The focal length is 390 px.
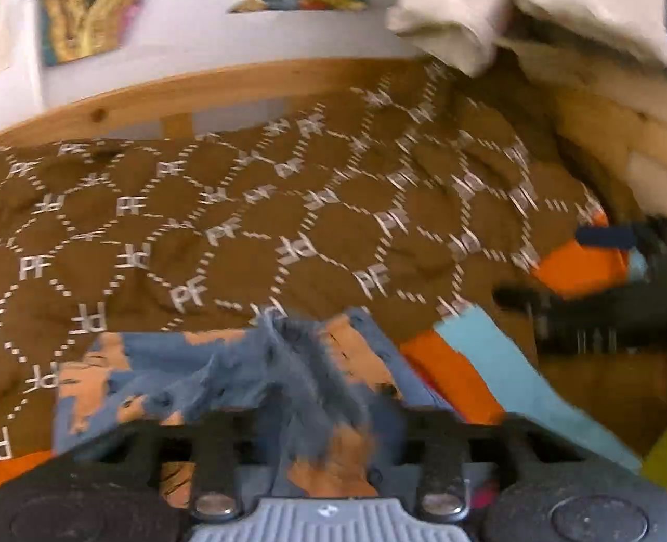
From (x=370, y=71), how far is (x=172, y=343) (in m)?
0.500

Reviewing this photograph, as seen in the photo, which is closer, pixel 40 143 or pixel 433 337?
pixel 433 337

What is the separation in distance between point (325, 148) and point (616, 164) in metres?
0.428

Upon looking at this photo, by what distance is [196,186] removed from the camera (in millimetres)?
433

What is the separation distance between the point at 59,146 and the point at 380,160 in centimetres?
39.8

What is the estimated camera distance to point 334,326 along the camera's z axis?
281 millimetres

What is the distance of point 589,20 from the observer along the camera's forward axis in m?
0.244

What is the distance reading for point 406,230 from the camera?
360 mm

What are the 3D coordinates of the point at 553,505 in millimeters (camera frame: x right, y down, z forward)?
(39, 40, 50)

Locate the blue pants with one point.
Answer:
(221,381)

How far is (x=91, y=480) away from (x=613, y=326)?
194 mm

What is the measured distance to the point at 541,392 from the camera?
9.46 inches

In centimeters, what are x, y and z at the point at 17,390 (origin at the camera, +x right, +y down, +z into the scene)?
(-24.9, 8.8, 21.7)

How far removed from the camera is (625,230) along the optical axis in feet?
0.706

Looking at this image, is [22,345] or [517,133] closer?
[22,345]

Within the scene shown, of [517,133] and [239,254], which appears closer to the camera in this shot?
[239,254]

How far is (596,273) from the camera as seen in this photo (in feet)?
1.006

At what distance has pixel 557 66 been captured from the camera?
19.46 inches
